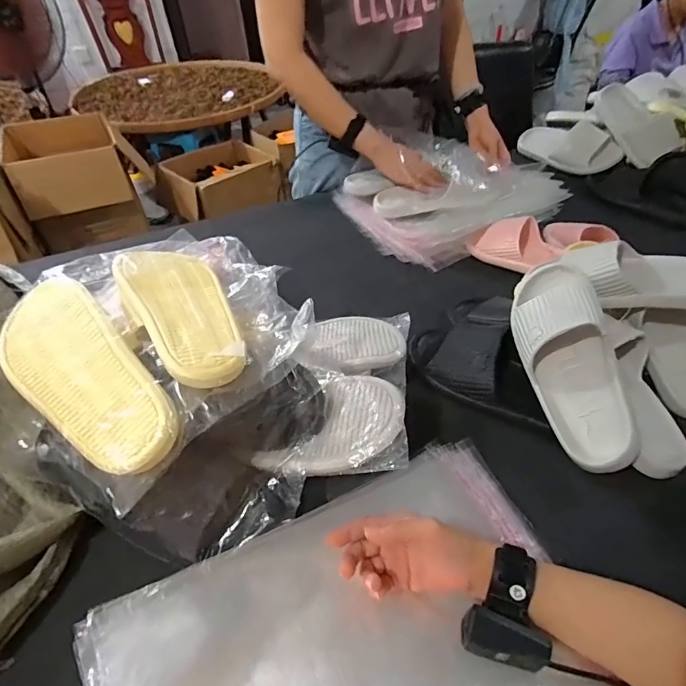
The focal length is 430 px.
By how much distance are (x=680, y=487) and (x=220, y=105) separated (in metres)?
2.713

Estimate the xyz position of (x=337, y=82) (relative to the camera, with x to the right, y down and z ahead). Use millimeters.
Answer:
(-9, -533, 918)

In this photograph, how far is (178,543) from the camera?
417 mm

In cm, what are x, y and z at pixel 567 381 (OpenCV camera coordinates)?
(27.3, 4.7, 50.4)

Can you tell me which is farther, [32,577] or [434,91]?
[434,91]

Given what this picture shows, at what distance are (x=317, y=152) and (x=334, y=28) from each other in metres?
0.224

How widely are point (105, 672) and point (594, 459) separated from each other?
1.647ft

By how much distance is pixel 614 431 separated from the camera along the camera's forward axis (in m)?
0.461

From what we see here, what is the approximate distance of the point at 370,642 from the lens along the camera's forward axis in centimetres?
36.4

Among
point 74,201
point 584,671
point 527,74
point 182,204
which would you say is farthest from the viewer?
point 182,204

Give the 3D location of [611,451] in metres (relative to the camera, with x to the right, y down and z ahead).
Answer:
(0.297, 0.120, 0.452)

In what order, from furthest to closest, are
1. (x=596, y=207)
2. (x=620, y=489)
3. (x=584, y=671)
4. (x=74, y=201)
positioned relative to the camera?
1. (x=74, y=201)
2. (x=596, y=207)
3. (x=620, y=489)
4. (x=584, y=671)

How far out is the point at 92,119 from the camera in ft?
7.252

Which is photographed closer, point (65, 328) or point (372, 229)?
point (65, 328)

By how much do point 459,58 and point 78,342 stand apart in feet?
3.283

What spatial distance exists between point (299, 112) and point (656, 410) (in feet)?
2.925

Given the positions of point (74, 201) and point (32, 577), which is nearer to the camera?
point (32, 577)

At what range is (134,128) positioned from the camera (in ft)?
8.006

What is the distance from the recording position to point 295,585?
1.284 ft

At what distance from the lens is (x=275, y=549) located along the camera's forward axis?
1.331ft

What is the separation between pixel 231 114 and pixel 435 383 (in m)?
2.411

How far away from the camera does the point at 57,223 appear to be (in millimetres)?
1869

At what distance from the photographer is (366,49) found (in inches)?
34.12
